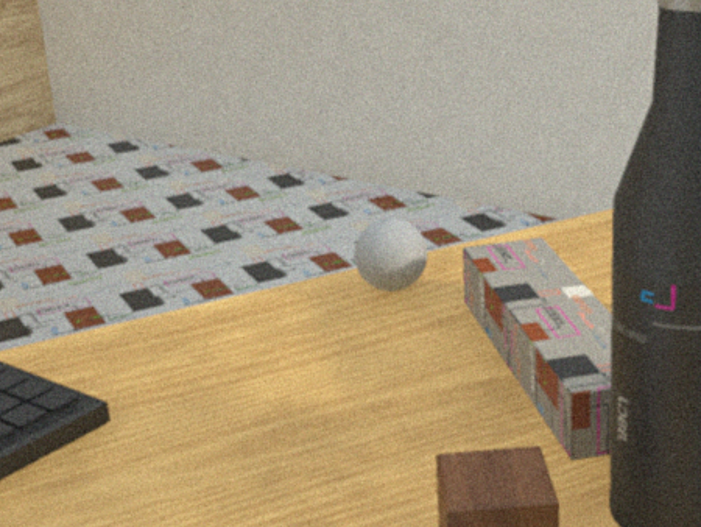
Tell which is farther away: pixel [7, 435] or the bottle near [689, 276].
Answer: pixel [7, 435]
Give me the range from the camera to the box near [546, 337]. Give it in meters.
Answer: 0.661
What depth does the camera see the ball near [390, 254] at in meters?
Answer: 0.787
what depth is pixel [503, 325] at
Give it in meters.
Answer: 0.708
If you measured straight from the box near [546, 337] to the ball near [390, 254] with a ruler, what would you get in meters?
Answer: 0.151
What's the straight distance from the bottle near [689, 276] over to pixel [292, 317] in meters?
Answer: 0.324
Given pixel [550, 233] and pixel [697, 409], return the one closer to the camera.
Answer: pixel [697, 409]
